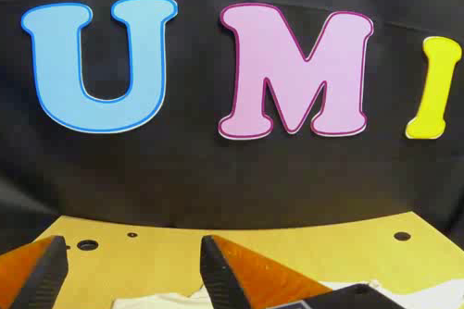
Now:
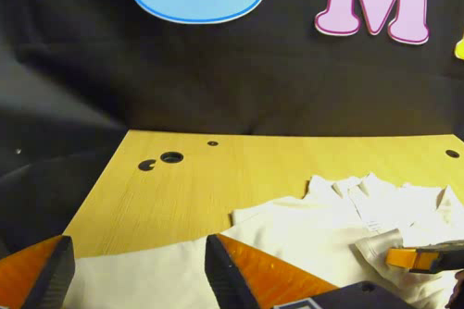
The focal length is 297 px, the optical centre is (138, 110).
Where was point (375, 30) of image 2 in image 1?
[294, 129]
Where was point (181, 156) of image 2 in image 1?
[96, 245]
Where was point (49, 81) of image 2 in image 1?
out of view
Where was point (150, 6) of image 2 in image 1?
[56, 115]
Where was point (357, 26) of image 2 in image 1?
[270, 127]
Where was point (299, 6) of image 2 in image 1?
[204, 110]
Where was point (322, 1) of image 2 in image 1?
[227, 104]
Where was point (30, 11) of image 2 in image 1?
out of view
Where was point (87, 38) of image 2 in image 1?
[10, 135]
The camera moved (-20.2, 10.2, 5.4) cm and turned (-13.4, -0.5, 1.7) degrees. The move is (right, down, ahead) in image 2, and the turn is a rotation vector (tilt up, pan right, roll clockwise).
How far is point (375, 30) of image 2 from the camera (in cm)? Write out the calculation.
Same point in image 1: (294, 129)
Lens distortion: too large to triangulate
Depth ~ 50.4 cm
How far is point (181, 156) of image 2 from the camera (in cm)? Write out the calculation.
Same point in image 1: (96, 245)
Lens distortion: too large to triangulate
Depth ~ 68.3 cm
